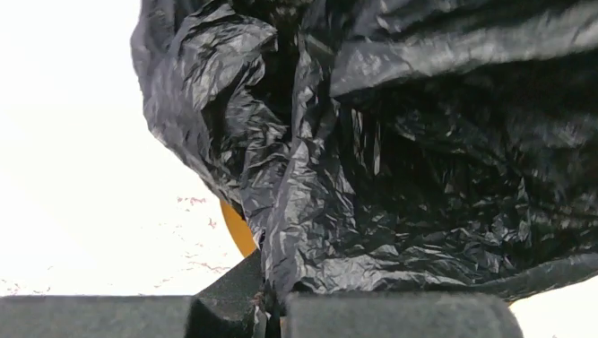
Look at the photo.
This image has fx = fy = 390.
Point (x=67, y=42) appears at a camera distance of 64.4 cm.
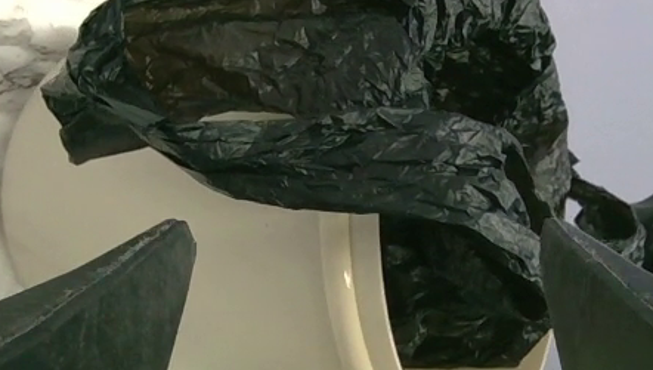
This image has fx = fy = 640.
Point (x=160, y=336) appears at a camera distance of 13.3 cm.
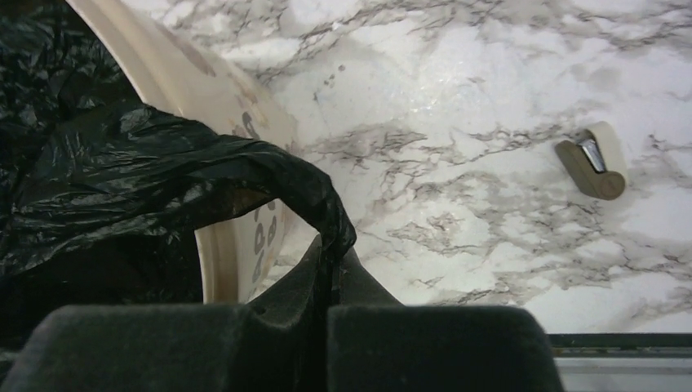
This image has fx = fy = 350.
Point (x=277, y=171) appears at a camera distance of 11.2 cm.
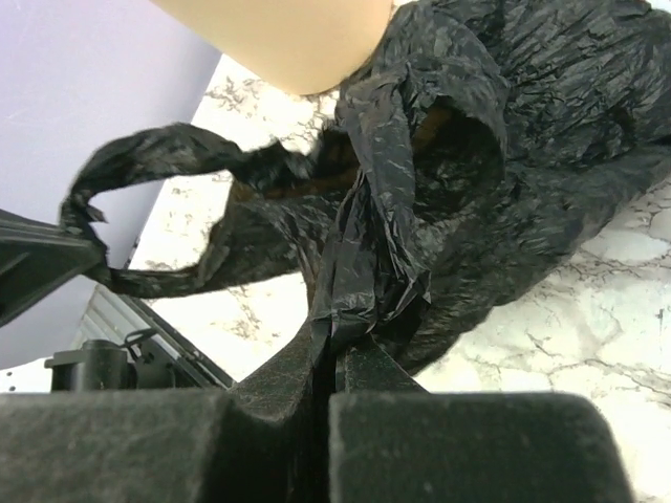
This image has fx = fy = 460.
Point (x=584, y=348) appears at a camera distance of 34.4 cm.
